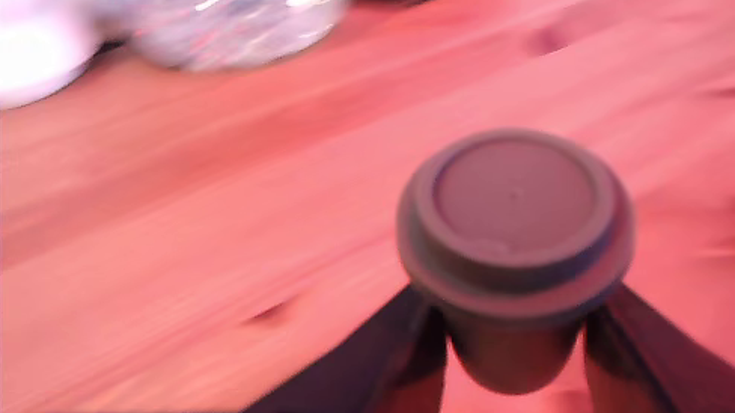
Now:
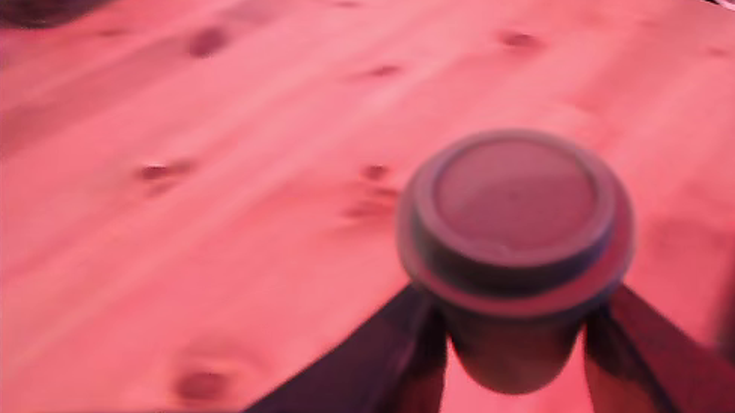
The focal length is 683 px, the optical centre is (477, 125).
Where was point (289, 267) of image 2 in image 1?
[662, 290]
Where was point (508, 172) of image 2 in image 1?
moved
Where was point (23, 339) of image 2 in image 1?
hidden
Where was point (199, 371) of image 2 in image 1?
hidden
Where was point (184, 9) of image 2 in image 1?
[519, 7]
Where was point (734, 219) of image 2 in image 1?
out of view
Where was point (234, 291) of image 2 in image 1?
hidden
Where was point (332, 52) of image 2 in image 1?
[676, 65]
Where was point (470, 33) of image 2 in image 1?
out of view
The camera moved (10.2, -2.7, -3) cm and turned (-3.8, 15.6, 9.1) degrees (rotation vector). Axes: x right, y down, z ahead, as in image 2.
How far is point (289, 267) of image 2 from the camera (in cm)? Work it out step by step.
In image 1: (662, 290)
Lens distortion: small
Corrected for the turn = (662, 290) rotated by (3.8, -15.6, -9.1) degrees = (490, 222)
Disparity in x = 490 - 289 = 201 px
Pixels from centre = 490 - 477 = 13 px
Depth = (focal length * move right - pixels from centre * move ahead) / disparity = (683 * 10.2 - 13 * (-3)) / 201 = (6966.6 - (-39)) / 201 = 7005.6 / 201 = 34.9 cm
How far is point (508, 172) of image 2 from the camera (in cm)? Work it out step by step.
In image 1: it moved, so can't triangulate
Depth by eye ≈ 10.5 cm
